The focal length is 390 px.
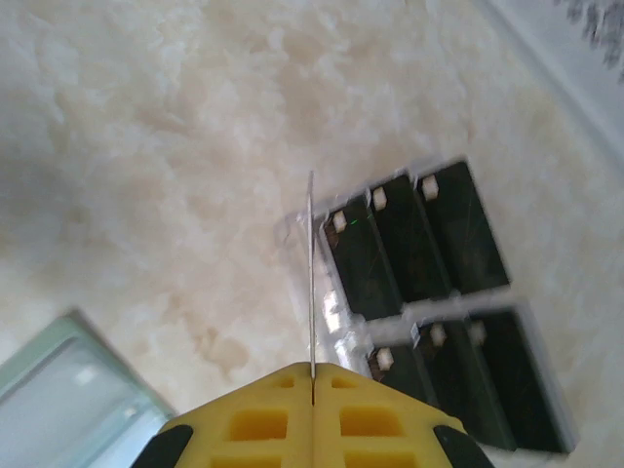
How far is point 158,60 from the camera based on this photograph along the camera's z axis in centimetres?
32.0

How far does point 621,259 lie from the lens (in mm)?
394

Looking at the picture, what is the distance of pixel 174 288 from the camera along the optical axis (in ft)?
0.949

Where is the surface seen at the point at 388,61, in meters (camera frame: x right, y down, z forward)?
(0.075, -0.172, 0.373)

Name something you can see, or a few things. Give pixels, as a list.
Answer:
- clear tray [292, 229]

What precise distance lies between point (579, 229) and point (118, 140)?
1.447 ft

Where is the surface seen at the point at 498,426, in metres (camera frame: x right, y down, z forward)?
(0.110, 0.111, 0.223)

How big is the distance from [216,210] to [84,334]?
0.423ft

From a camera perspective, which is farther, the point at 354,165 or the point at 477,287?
the point at 354,165

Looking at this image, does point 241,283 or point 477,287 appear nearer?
point 477,287

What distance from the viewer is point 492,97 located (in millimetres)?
394

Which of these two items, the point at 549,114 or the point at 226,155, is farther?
the point at 549,114

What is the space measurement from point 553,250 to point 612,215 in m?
0.092

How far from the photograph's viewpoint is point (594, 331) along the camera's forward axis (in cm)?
36.9

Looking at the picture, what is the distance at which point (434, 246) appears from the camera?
0.801 feet

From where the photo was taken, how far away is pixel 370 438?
6.1cm

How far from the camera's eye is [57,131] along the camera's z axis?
291 millimetres

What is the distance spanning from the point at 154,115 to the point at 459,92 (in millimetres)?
292
